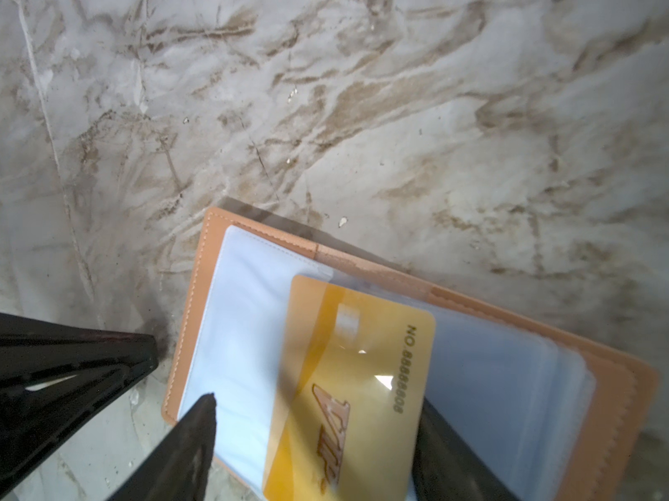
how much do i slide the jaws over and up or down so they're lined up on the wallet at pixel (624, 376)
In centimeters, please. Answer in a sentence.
Slide 8.7 cm right and 2.3 cm up.
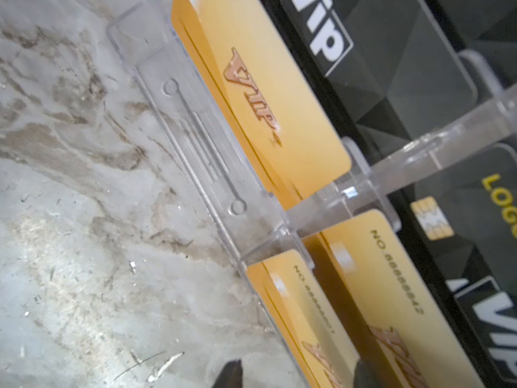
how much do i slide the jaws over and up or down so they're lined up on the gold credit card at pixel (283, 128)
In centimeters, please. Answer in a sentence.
Slide 0.6 cm left and 5.3 cm up.
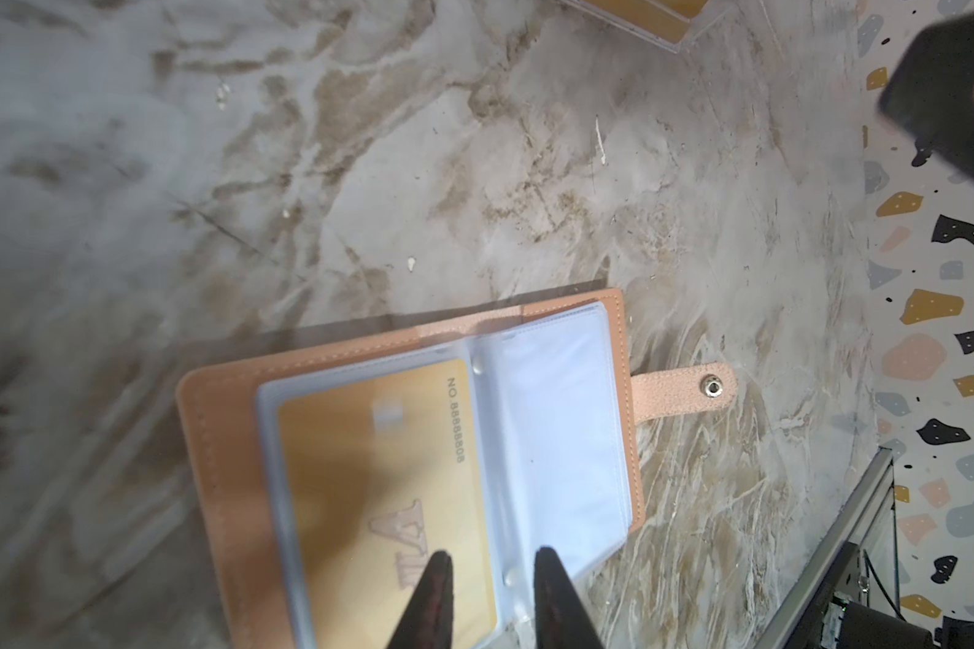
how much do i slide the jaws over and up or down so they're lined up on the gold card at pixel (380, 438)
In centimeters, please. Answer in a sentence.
Slide 3.1 cm left and 1.5 cm up.
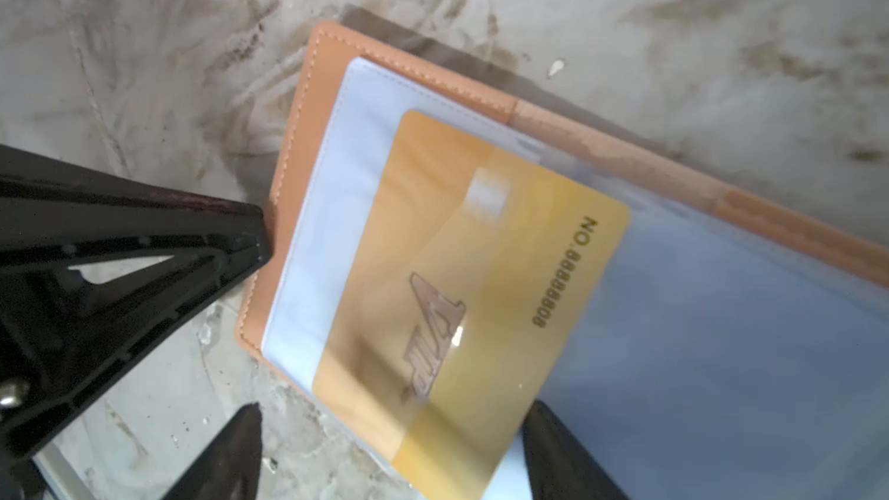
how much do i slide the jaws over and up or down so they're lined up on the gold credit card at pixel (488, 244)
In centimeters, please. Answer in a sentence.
Slide 2.1 cm right and 4.0 cm up.
